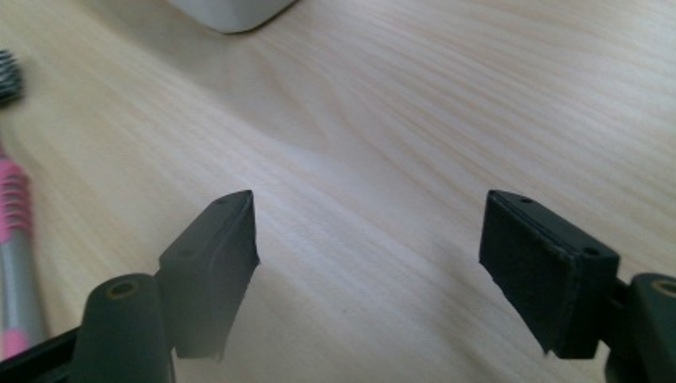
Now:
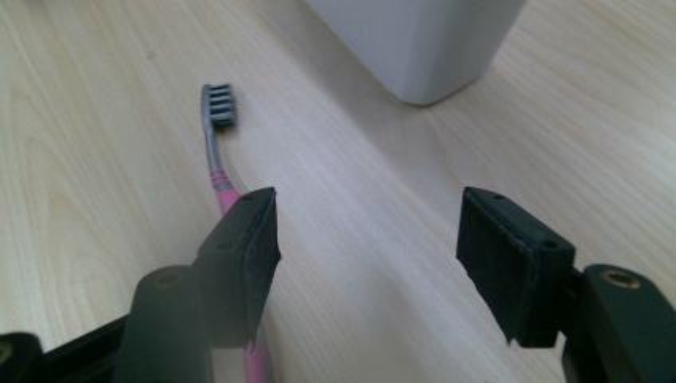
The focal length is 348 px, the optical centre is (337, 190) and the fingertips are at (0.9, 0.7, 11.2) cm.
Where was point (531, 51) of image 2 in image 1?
out of view
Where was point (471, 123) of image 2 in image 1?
[302, 40]
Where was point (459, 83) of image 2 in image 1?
[284, 3]
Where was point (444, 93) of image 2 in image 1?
[267, 15]
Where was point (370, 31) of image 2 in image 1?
out of view
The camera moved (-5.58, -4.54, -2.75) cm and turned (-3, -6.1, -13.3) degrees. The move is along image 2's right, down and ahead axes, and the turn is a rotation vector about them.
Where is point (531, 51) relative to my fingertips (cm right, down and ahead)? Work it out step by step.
Same point in image 1: out of view, so can't triangulate
Depth ≈ 21.3 cm
Right of the camera ≈ 12.0 cm
Down from the camera ≈ -8.6 cm
From the fingertips = (right, down, depth) − fingertips = (12.0, -8.6, 21.3) − (0.9, 0.7, 11.2) = (11.1, -9.3, 10.1) cm
Between the fingers? no
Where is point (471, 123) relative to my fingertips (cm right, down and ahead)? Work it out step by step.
Same point in image 1: (302, 40)
Lens distortion: small
Corrected for the turn = (302, 40) rotated by (3, 6.1, 13.3) degrees = (377, 18)
Disparity in y = 18 − 123 = -105 px
Pixels from centre = 18 − 190 = -172 px
Depth = (focal length × move down − pixels from centre × move ahead) ÷ disparity = (348 × (-4.54) − (-172) × (-2.75)) ÷ (-105) = (-1579.92 − 473) ÷ (-105) = -2052.92 ÷ (-105) = 19.6 cm
Right of the camera = (x − centre x) × depth ÷ focal length = (471 − 337) × 19.6 ÷ 348 = 7.5 cm
Down from the camera = (y − centre y) × depth ÷ focal length = (123 − 190) × 19.6 ÷ 348 = -3.8 cm
From the fingertips = (right, down, depth) − fingertips = (7.5, -3.8, 19.6) − (0.9, 0.7, 11.2) = (6.6, -4.5, 8.4) cm
Between the fingers? no
